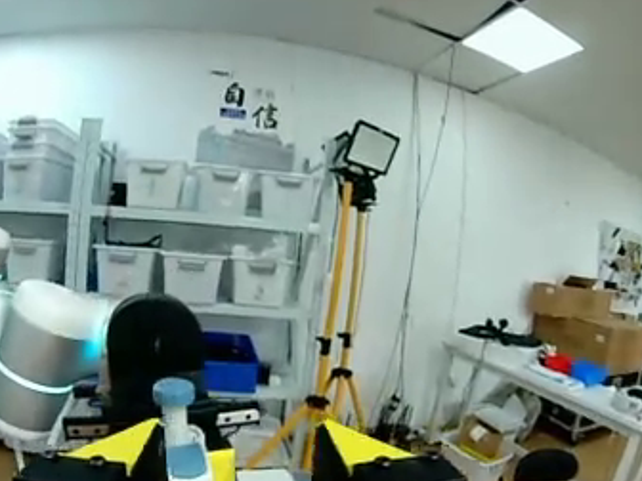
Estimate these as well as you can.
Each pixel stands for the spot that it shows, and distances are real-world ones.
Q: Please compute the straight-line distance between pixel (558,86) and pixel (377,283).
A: 210 cm.
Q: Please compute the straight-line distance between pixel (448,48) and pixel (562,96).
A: 115 cm.
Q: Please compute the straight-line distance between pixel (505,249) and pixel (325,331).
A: 195 cm.
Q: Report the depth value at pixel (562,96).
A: 268 cm.
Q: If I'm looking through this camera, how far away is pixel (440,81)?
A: 288 cm.
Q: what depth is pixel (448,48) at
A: 239 cm.
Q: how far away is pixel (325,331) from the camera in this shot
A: 186 cm.
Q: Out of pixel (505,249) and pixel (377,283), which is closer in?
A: Pixel (377,283).
